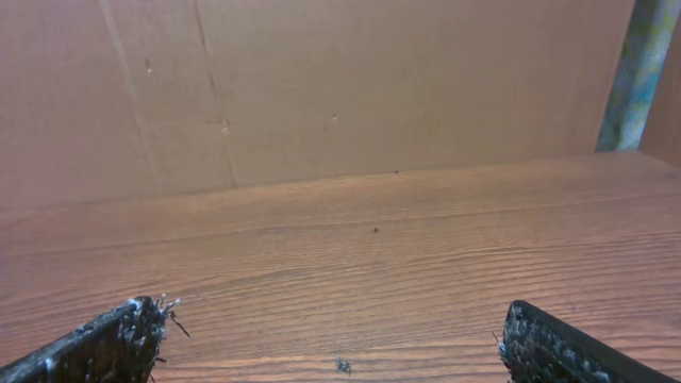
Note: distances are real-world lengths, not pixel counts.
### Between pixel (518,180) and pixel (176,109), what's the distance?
57.5 cm

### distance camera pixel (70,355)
6.3 cm

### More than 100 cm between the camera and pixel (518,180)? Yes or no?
no

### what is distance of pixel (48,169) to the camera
62.0 cm

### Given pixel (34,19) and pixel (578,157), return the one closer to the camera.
pixel (34,19)

